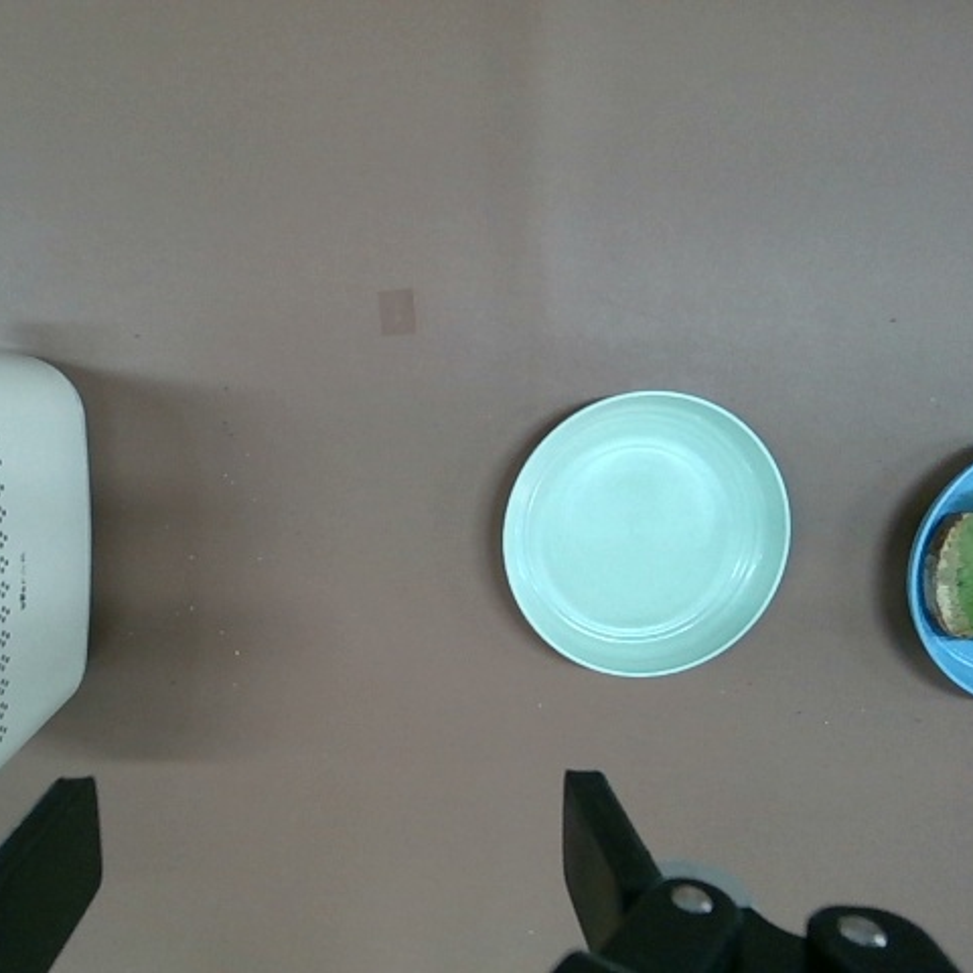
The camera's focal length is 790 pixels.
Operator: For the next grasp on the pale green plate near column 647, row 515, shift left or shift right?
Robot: right
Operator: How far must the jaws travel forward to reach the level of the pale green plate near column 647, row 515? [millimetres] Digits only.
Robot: 391
